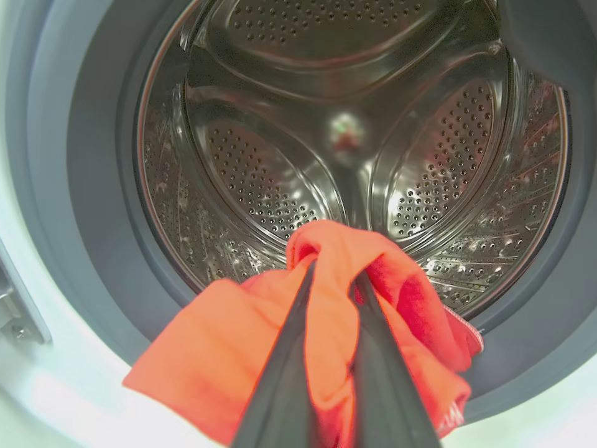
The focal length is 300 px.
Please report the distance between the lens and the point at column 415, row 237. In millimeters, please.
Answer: It's about 478 mm away.
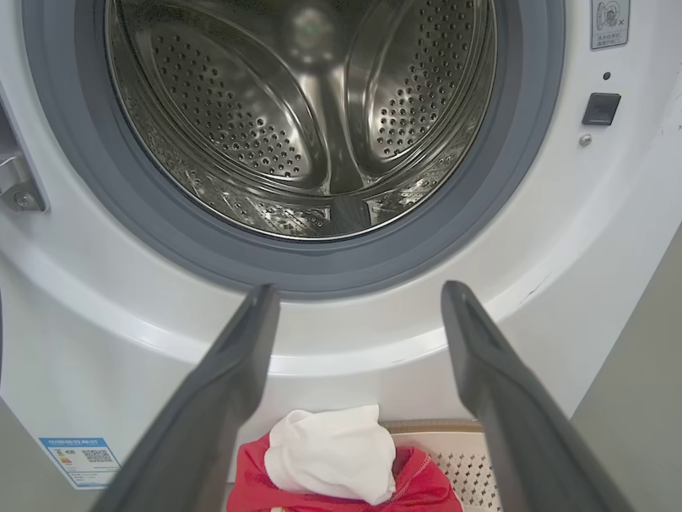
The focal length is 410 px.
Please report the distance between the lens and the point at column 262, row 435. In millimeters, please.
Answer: It's about 425 mm away.
